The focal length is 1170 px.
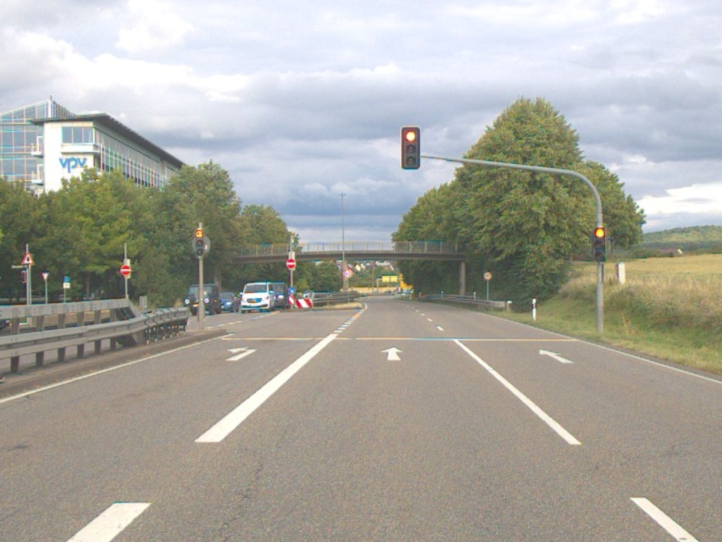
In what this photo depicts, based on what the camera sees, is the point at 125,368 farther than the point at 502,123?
No

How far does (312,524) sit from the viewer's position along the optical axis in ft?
24.7

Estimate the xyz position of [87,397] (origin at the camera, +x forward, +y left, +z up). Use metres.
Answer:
(16.27, 3.75, -1.65)

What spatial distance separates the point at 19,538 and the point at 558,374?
14.5 m

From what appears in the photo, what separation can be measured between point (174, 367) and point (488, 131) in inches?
2360

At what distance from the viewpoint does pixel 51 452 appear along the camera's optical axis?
35.5 ft

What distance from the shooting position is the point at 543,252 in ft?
244

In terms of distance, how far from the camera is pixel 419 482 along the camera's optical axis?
9.05m

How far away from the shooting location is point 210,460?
10231 millimetres

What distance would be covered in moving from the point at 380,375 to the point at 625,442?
8729 mm

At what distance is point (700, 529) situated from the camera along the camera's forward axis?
741 centimetres

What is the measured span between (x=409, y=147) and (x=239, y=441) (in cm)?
2802

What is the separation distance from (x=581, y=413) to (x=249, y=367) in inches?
362

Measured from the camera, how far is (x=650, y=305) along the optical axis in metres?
44.8

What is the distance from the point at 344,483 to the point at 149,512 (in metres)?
1.72

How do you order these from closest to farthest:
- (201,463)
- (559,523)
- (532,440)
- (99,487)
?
(559,523) → (99,487) → (201,463) → (532,440)

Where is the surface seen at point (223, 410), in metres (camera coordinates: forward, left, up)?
(14.45, 1.68, -1.63)

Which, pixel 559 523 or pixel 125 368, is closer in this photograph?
pixel 559 523

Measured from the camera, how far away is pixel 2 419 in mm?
13582

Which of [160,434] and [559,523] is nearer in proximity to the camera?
[559,523]

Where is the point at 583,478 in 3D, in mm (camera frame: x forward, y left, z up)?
(9329, -1783, -1588)

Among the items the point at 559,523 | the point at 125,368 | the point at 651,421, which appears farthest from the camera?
the point at 125,368

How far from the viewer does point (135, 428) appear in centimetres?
1264
